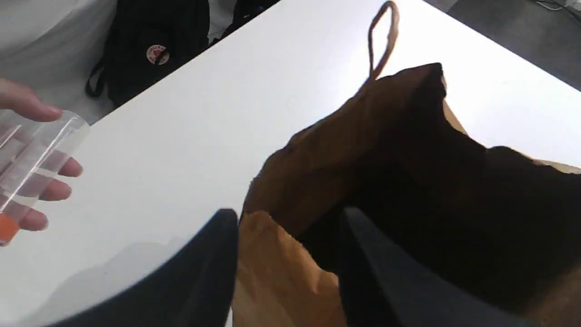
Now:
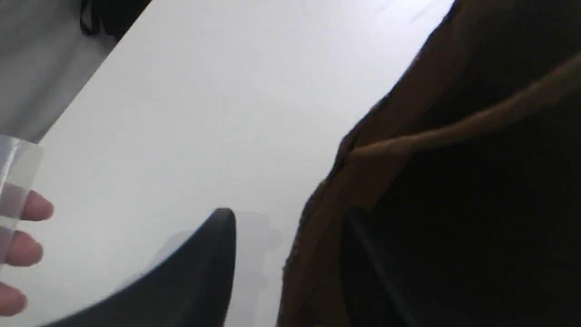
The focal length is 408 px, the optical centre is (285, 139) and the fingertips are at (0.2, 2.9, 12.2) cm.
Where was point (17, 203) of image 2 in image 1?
[59, 163]
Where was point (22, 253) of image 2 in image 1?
[56, 190]
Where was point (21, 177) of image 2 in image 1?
[66, 147]
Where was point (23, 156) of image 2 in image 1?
[74, 133]
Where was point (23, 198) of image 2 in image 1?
[64, 160]
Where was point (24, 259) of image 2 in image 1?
[57, 194]
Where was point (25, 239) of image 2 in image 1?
[60, 183]
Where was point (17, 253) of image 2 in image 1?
[53, 189]
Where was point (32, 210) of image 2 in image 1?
[68, 168]
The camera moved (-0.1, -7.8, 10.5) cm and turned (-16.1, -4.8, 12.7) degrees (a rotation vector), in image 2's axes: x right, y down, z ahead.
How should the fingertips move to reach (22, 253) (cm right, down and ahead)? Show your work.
In image 1: (56, 190)
Lens distortion: small
Without the rotation = (56, 190) rotated by (16.1, 4.8, -12.7) degrees = (105, 119)
Shift in y = 119 − 253 = -134 px
Pixels from centre = 119 − 139 = -20 px
Depth = (focal length × move down − pixels from centre × move ahead) ÷ shift = (408 × (-7.8) − (-20) × 10.5) ÷ (-134) = (-3182.4 − (-210)) ÷ (-134) = -2972.4 ÷ (-134) = 22.2 cm
Right of the camera ≈ -14.2 cm
Down from the camera ≈ 6.1 cm
Offset = (right, down, depth) − fingertips = (-14.2, 6.1, 22.2) − (0.2, 2.9, 12.2) = (-14.4, 3.2, 10.0) cm
Between the fingers? no
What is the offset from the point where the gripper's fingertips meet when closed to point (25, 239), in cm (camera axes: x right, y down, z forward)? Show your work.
In image 1: (60, 183)
Lens distortion: small
Without the rotation = (60, 183) rotated by (16.1, 4.8, -12.7) degrees = (106, 112)
Shift in y = 112 − 239 = -127 px
Pixels from centre = 112 − 139 = -27 px
Depth = (focal length × move down − pixels from centre × move ahead) ÷ shift = (408 × (-7.8) − (-27) × 10.5) ÷ (-127) = (-3182.4 − (-283.5)) ÷ (-127) = -2898.9 ÷ (-127) = 22.8 cm
Right of the camera ≈ -14.4 cm
Down from the camera ≈ 5.5 cm
Offset = (right, down, depth) − fingertips = (-14.4, 5.5, 22.8) − (0.2, 2.9, 12.2) = (-14.6, 2.6, 10.6) cm
Between the fingers? no
